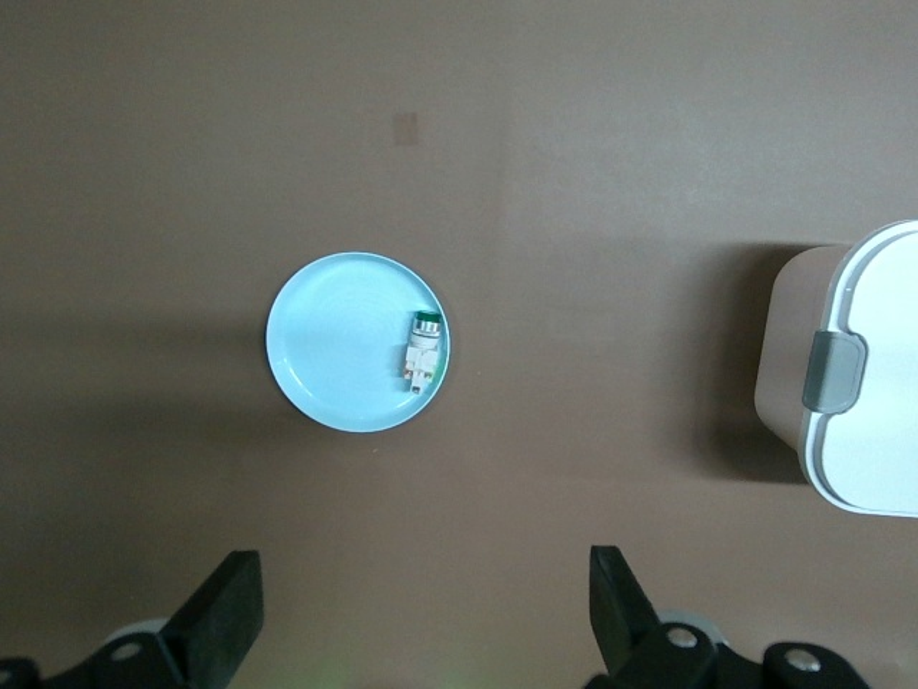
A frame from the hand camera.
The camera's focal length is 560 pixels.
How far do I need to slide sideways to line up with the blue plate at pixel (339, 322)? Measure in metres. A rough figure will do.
0.12 to the left
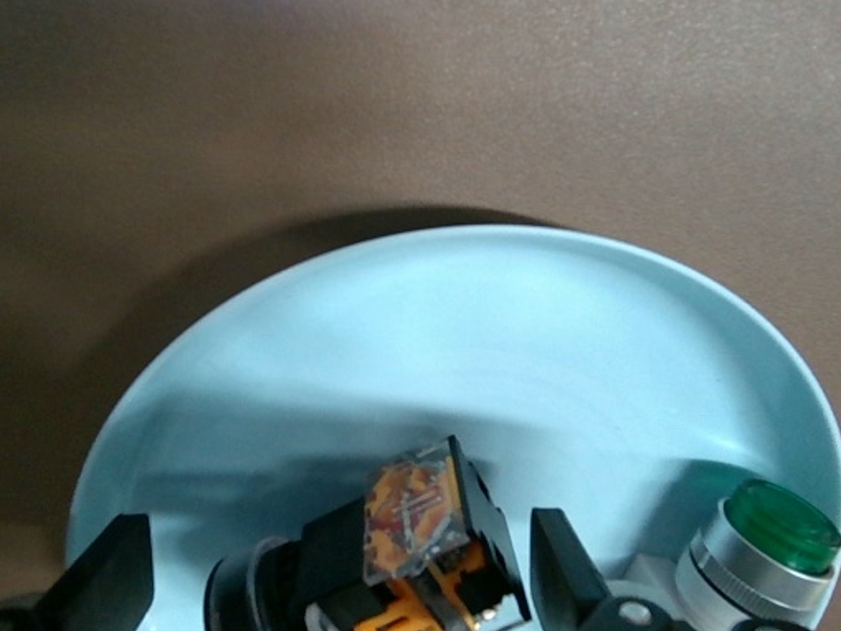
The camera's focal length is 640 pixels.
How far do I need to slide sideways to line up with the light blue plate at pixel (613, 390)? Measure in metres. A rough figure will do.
0.07 to the right
